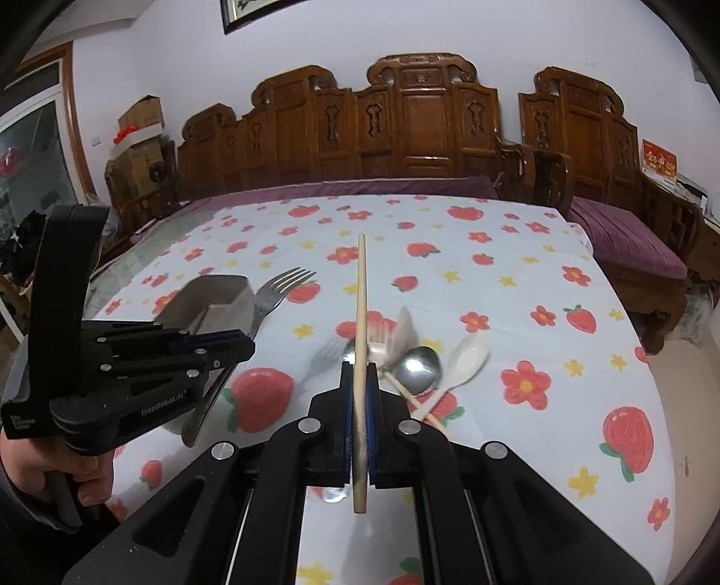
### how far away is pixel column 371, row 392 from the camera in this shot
9.5 centimetres.

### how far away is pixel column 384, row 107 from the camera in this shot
107.6 centimetres.

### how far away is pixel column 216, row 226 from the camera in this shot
70.0 centimetres.

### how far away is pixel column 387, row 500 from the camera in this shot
16.9 centimetres.

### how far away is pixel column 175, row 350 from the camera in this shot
14.9 centimetres.

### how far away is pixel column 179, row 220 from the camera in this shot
87.4 centimetres.

